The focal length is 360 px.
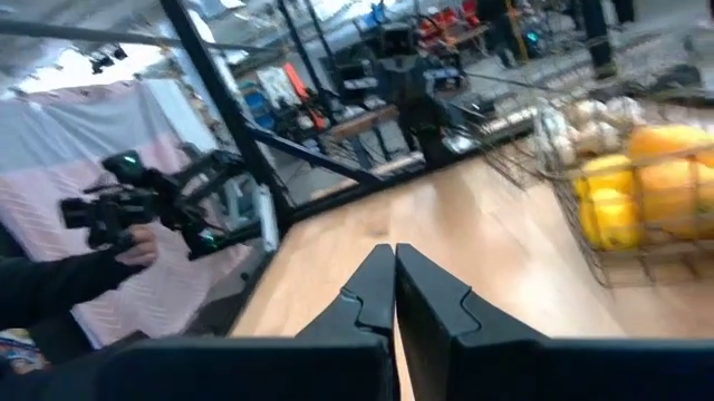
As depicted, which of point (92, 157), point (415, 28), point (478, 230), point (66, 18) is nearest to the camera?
point (478, 230)

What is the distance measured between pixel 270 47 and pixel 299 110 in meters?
1.770

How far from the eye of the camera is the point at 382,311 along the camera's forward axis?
6.7cm

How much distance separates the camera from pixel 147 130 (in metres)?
2.912

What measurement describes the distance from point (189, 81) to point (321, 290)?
3.932 metres

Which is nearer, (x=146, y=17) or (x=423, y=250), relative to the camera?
(x=423, y=250)

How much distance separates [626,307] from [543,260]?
0.306ft

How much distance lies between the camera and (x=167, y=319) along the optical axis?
2532mm

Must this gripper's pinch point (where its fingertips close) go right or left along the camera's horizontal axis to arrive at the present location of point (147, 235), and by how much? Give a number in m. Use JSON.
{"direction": "left", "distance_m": 0.389}

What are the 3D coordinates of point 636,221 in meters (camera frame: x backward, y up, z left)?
(-0.307, -0.016, -0.237)

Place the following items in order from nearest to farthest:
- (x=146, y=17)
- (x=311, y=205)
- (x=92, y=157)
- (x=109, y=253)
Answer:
(x=109, y=253)
(x=311, y=205)
(x=92, y=157)
(x=146, y=17)

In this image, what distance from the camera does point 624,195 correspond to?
0.322 m

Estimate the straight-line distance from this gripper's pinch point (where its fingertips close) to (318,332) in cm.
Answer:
5.2

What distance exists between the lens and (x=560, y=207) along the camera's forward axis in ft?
1.415

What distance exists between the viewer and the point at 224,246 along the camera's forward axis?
2.782 feet

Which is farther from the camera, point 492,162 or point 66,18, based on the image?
point 66,18

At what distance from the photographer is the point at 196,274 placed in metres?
2.994

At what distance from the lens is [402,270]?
0.088 metres

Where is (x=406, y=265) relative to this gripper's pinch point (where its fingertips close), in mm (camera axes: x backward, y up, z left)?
(20, 3, -1)

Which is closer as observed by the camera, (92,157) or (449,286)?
(449,286)

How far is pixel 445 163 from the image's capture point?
73.7cm

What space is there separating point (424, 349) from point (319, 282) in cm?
45.5

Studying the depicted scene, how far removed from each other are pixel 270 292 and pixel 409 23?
0.461m

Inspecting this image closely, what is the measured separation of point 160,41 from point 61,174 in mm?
2252

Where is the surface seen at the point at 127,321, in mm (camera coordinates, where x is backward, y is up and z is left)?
(-2210, -731, 1418)

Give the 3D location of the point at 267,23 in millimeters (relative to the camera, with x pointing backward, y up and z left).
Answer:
(-4031, 1990, 1023)

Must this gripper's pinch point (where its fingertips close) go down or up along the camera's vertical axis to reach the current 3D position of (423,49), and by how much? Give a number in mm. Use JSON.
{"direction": "up", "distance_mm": 247}
